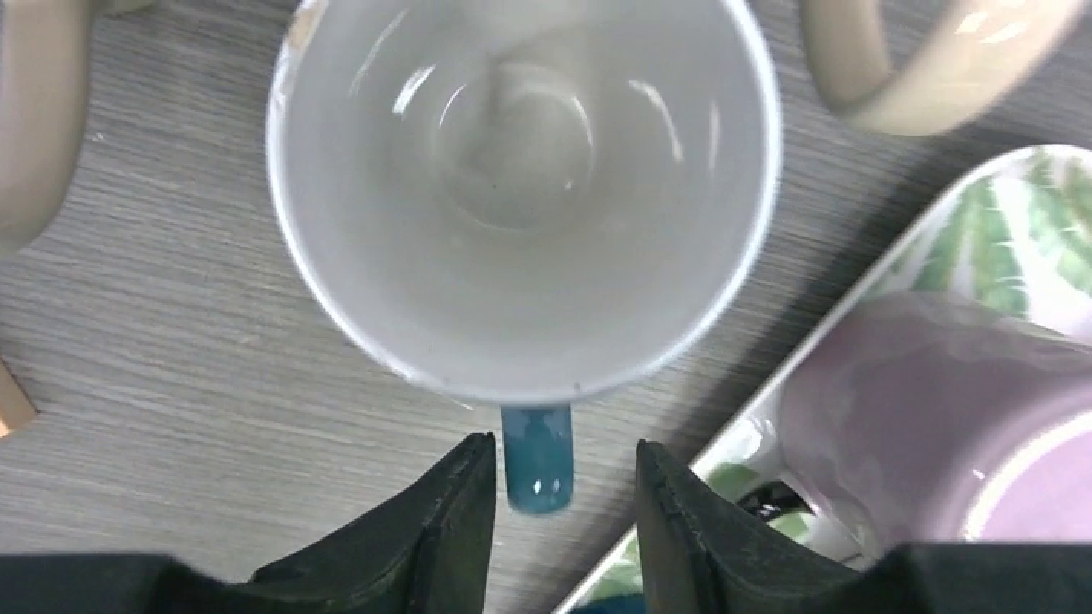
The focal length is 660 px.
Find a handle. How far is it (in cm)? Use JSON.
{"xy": [535, 427], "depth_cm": 13.4}
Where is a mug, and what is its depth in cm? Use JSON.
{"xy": [527, 146], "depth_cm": 20.0}
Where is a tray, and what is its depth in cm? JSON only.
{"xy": [1040, 238], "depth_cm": 22.6}
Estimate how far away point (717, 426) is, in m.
0.240
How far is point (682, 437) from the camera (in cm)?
24.0
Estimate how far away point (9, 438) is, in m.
0.212
